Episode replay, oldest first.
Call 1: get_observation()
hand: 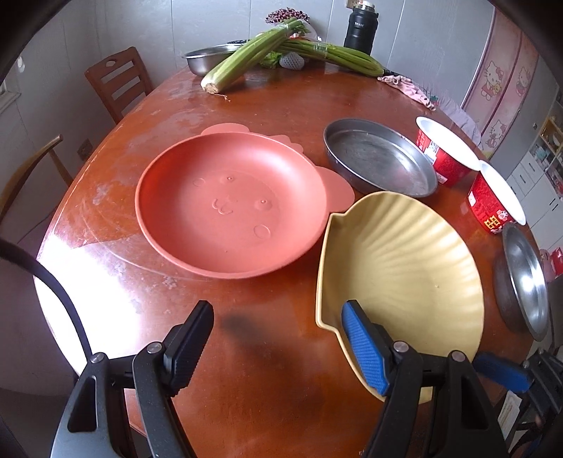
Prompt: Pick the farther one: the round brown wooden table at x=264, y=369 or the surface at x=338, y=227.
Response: the surface at x=338, y=227

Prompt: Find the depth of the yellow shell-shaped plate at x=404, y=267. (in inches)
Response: approx. 5.8 in

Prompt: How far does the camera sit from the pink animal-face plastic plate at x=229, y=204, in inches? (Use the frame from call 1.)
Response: approx. 6.6 in

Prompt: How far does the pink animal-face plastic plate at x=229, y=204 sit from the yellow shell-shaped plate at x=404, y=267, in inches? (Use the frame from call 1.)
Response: approx. 5.8 in

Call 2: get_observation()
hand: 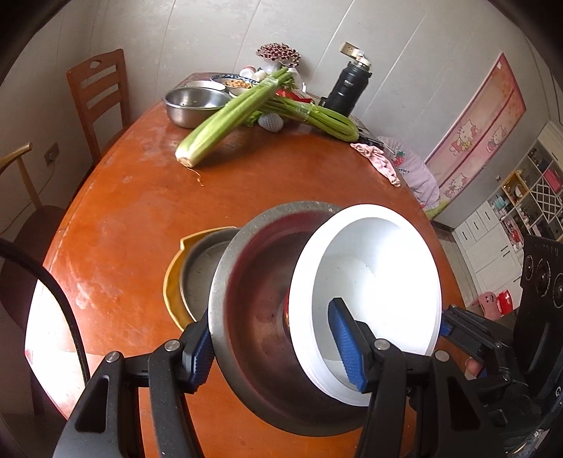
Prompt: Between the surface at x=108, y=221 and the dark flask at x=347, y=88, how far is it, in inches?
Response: approx. 29.9 in

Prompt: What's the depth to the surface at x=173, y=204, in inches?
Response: approx. 11.0 in

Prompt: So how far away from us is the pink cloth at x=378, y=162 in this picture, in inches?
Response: approx. 23.4 in

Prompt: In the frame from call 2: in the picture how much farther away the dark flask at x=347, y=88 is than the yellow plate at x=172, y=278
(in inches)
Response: approx. 15.3 in

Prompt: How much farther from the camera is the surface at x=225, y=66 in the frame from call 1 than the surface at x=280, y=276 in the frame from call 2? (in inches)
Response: 5.5 in

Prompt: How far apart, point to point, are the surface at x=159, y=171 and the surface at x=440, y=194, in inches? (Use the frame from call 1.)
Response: approx. 12.1 in

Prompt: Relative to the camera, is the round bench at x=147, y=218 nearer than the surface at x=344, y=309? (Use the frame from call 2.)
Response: no

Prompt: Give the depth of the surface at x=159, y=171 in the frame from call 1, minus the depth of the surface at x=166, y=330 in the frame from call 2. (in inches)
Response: -1.3 in

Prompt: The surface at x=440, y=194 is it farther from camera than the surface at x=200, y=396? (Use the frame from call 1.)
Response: yes

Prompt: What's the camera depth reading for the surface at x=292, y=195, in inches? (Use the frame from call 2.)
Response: approx. 14.8 in

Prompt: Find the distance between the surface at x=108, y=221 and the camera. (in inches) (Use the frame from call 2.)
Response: approx. 8.9 in

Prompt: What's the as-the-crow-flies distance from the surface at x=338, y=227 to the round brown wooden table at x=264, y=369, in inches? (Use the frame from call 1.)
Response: approx. 4.0 in

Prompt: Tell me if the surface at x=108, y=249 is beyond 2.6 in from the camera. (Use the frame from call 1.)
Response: yes

